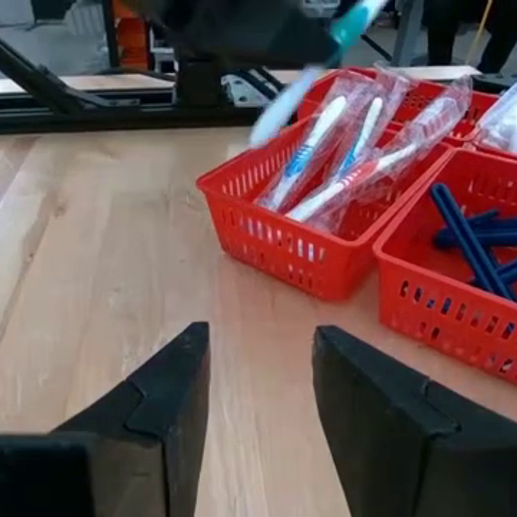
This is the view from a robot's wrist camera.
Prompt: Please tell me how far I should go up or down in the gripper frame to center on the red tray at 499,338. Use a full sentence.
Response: The up/down offset of the red tray at 499,338 from the tool axis, in the gripper's frame, is 2.2 in down.

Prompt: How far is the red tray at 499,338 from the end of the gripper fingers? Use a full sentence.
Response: The straight-line distance between the gripper tips and the red tray at 499,338 is 6.6 in.

